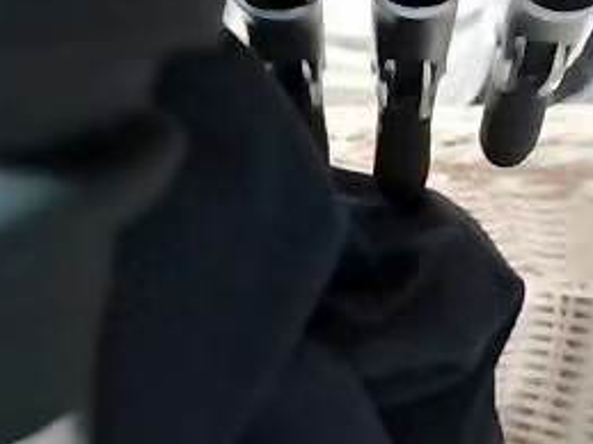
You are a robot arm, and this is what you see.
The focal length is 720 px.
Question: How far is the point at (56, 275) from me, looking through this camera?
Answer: 6.1 cm

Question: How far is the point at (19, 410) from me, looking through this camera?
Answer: 6.3 cm

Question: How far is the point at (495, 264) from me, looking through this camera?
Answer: 15.1 cm

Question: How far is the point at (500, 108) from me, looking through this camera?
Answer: 14.2 cm

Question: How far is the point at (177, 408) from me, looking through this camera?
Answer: 8.9 cm

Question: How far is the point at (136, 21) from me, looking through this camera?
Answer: 5.8 cm

